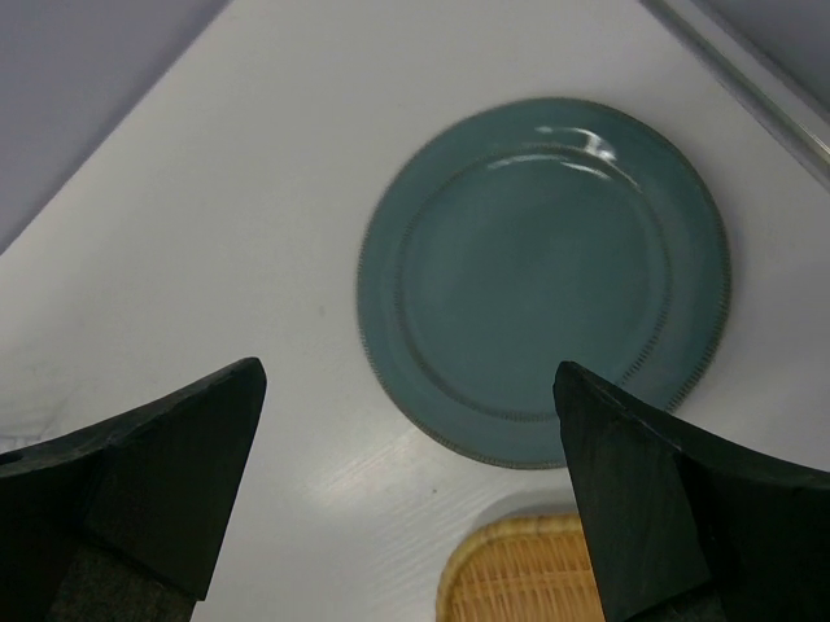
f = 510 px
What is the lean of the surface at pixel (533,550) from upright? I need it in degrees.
76 deg.
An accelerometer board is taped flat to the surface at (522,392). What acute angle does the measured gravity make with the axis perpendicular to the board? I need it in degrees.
6 deg.
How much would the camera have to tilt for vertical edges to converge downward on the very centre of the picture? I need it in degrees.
25 deg.
